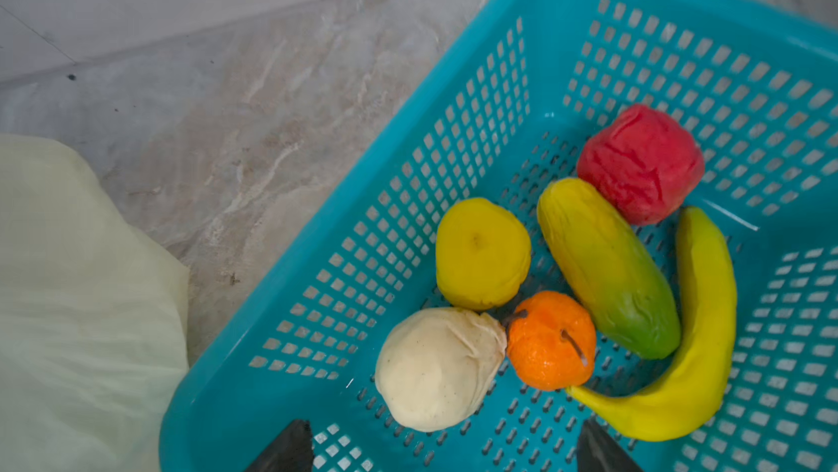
In this image, the closer of the banana and the orange fruit at [550, 352] to the gripper's fingertips is the orange fruit.
To place the basket at [811, 116] at the banana, the robot would have to move it horizontally to the left in the image.
To be horizontally centred in the photo, the red ball would need to move left.
